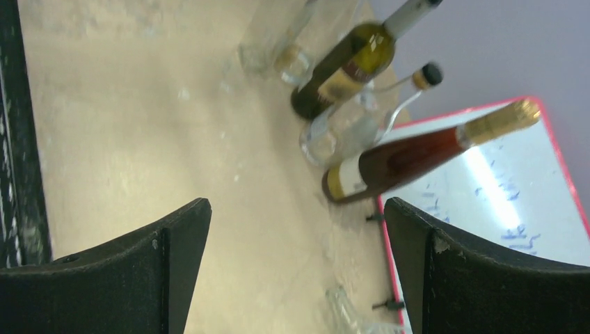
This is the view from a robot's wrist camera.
nearest pick (the spot at (x=112, y=247), the spot at (x=522, y=158)): the spot at (x=112, y=247)
distance camera to the spot at (x=267, y=124): 0.52 m
est. distance the spot at (x=233, y=101) to the spot at (x=112, y=247): 0.44 m
the spot at (x=427, y=276) to the spot at (x=522, y=158) straight line: 0.52 m
the spot at (x=233, y=101) distance from lens: 0.50 m
the spot at (x=427, y=276) depth estimate: 0.10 m
